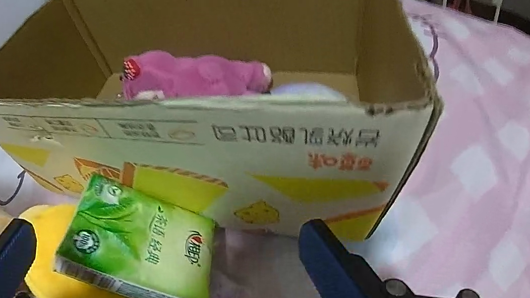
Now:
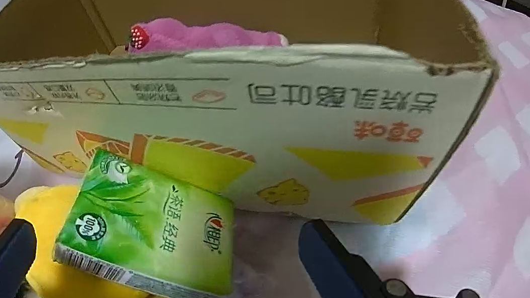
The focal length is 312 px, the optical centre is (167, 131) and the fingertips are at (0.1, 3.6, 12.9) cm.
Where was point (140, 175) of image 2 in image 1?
[129, 197]
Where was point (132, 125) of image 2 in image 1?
[121, 155]
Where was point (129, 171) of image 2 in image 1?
[120, 193]
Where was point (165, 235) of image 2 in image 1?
[150, 250]
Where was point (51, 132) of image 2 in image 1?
[52, 157]
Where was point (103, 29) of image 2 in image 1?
[100, 57]
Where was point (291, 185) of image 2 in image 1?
[262, 207]
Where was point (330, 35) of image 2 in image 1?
[313, 61]
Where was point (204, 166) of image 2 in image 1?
[185, 189]
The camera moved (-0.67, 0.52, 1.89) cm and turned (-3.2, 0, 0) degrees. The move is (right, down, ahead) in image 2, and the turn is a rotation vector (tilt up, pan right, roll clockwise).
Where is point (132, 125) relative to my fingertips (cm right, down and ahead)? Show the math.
In image 1: (121, 155)
Lens distortion: small
Without the rotation = (121, 155) rotated by (3.2, 0, 0) degrees = (121, 138)
Parallax in y = 138 - 125 = 13 px
Pixels from centre = 138 - 131 = 7 px
Depth = (focal length × move down - pixels from centre × move ahead) / parallax = (312 × 0.52 - 7 × 1.89) / 13 = (162.24 - 13.23) / 13 = 149.01 / 13 = 11.5 cm
Right of the camera = (x - centre x) × depth / focal length = (132 - 167) × 11.5 / 312 = -1.3 cm
Down from the camera = (y - centre y) × depth / focal length = (125 - 131) × 11.5 / 312 = -0.2 cm
Offset = (right, down, depth) - fingertips = (-1.3, -0.2, 11.5) - (0.1, 3.6, 12.9) = (-1.4, -3.8, -1.4) cm
Is that point where the fingertips would close? no
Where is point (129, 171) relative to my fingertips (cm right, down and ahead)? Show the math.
In image 1: (120, 193)
Lens distortion: small
Without the rotation = (120, 193) rotated by (3.2, 0, 0) degrees = (120, 175)
Parallax in x = 120 - 129 = -9 px, too small to triangulate
Depth ≈ 13.7 cm
Right of the camera = (x - centre x) × depth / focal length = (129 - 167) × 13.7 / 312 = -1.7 cm
Down from the camera = (y - centre y) × depth / focal length = (171 - 131) × 13.7 / 312 = 1.8 cm
Offset = (right, down, depth) - fingertips = (-1.7, 1.8, 13.7) - (0.1, 3.6, 12.9) = (-1.8, -1.8, 0.8) cm
Is that point where the fingertips would close? maybe
